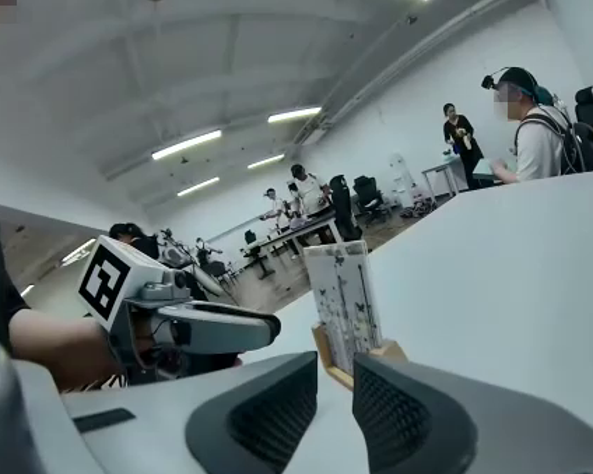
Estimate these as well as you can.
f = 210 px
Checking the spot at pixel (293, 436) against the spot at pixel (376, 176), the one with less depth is the spot at pixel (293, 436).
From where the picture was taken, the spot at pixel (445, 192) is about 3.59 m away.
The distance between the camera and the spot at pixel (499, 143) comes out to 2.33 m.
